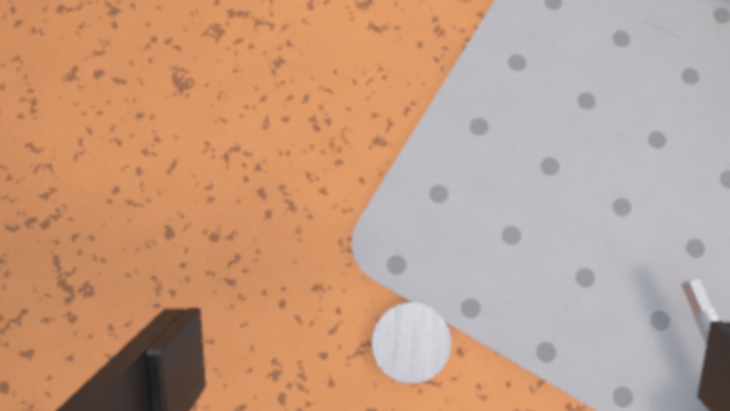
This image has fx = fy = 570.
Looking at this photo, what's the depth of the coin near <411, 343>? About 7.1 inches.
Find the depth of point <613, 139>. About 7.6 inches.
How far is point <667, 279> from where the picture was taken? About 7.2 inches.
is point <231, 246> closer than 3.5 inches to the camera No.
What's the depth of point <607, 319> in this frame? About 7.1 inches.
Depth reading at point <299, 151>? About 7.9 inches.
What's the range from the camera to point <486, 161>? About 7.7 inches.
